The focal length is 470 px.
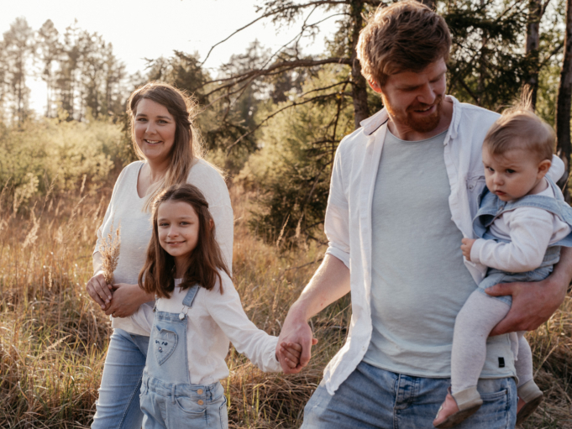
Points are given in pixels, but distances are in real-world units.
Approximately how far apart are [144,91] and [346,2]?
3202 mm

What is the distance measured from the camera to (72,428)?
120 inches

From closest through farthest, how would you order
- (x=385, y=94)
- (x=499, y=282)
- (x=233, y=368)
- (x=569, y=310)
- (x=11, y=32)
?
(x=499, y=282) < (x=385, y=94) < (x=233, y=368) < (x=569, y=310) < (x=11, y=32)

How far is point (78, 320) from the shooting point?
422cm

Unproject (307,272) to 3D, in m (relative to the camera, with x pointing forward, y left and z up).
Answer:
(5.46, -0.26, -0.68)

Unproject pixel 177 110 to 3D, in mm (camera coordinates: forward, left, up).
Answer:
(2527, 588, 565)

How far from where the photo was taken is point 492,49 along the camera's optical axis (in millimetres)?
4932

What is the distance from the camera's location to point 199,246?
2.11m

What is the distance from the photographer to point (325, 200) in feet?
19.0

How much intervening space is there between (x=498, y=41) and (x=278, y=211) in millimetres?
3131

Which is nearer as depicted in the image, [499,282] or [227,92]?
[499,282]

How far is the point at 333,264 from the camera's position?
6.32 ft

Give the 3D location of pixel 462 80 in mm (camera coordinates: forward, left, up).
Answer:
(5006, -1894, 1443)

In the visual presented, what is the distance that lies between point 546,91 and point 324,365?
1373cm

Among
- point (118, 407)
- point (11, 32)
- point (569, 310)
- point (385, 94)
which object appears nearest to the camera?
point (385, 94)

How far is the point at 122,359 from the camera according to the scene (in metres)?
2.31

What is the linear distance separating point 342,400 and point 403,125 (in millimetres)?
1015

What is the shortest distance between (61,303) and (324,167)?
11.2 feet

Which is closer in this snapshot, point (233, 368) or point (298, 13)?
point (233, 368)

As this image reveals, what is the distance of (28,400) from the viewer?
3.07 m

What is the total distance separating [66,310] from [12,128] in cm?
1094

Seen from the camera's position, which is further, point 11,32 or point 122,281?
point 11,32

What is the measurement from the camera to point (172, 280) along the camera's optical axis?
2099mm
